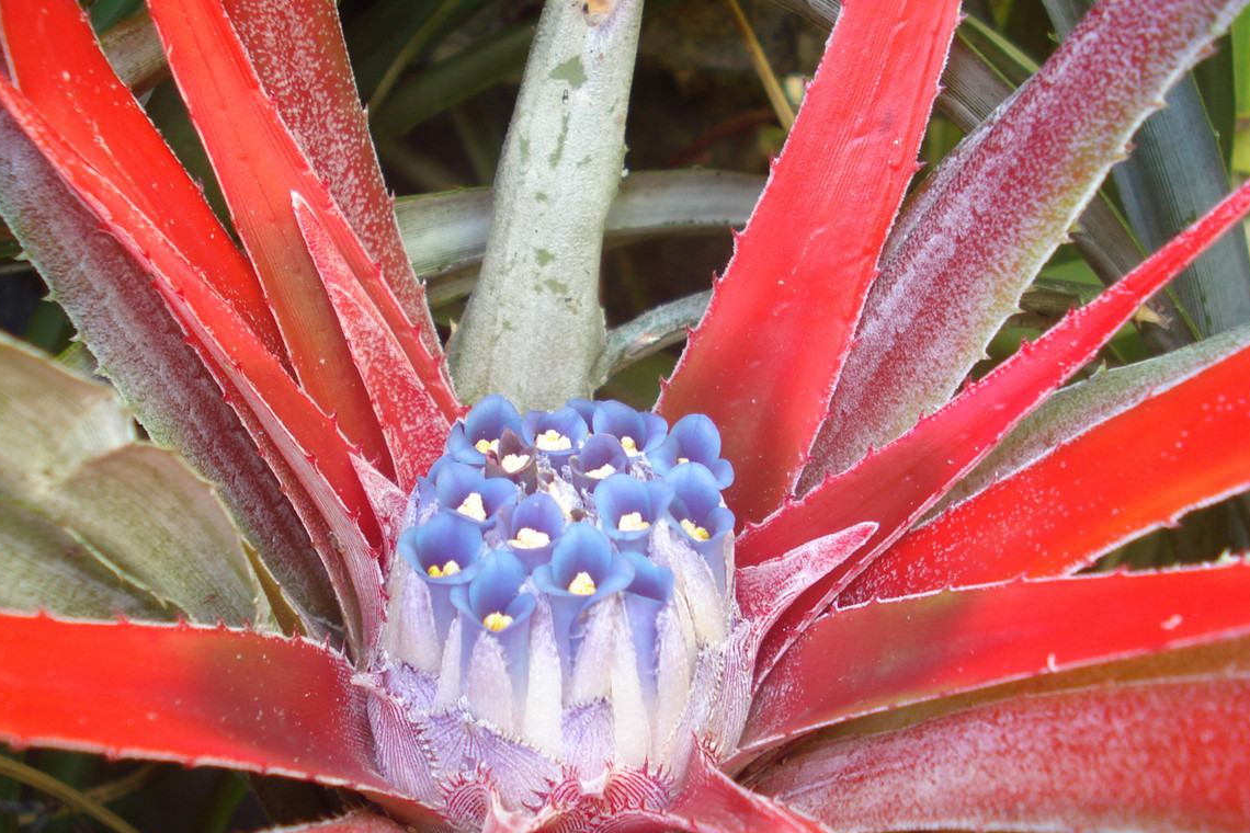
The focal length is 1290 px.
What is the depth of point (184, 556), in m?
0.256
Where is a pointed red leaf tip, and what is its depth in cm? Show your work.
Location: (379, 345)
Edges: (298, 194), (428, 471)
Size in the image = sqrt((428 - 298)^2 + (471 - 194)^2) = 306 px
Actual size ≈ 6.7 cm
Distance = focal length * actual size / size in the image = 1290 * 6.7 / 306 = 28.2 cm
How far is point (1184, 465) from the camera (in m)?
0.239
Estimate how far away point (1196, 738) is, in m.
0.217
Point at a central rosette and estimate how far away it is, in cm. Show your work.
Location: (559, 619)
Edges: (479, 830), (623, 404)
Size in the image = sqrt((623 - 479)^2 + (830 - 404)^2) = 450 px
Actual size ≈ 8.5 cm
Distance = focal length * actual size / size in the image = 1290 * 8.5 / 450 = 24.4 cm
